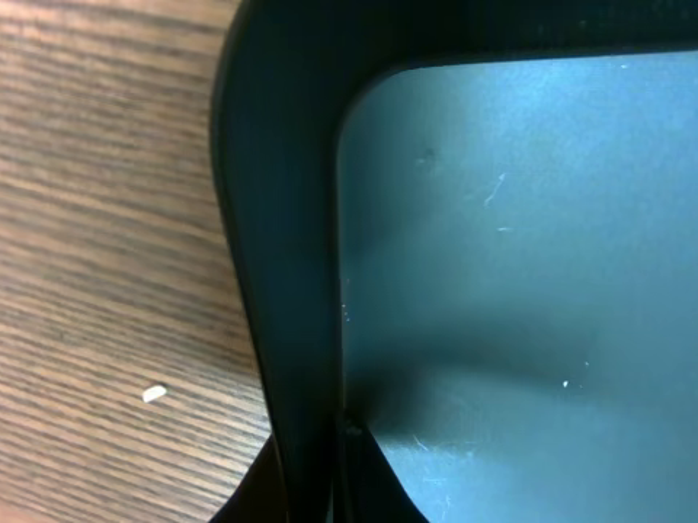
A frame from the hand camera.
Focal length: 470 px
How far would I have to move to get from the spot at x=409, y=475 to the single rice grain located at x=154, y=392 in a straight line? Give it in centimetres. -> 6.1
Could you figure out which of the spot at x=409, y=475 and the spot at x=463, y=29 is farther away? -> spot at x=409, y=475
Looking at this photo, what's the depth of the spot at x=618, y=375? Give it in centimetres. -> 9.3
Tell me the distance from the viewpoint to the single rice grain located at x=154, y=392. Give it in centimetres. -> 10.8
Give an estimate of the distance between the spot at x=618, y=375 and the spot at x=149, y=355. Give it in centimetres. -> 9.9
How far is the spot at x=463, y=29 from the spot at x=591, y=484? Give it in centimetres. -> 9.3
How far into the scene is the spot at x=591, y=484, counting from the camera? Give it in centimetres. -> 10.0
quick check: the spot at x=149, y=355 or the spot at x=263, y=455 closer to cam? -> spot at x=263, y=455
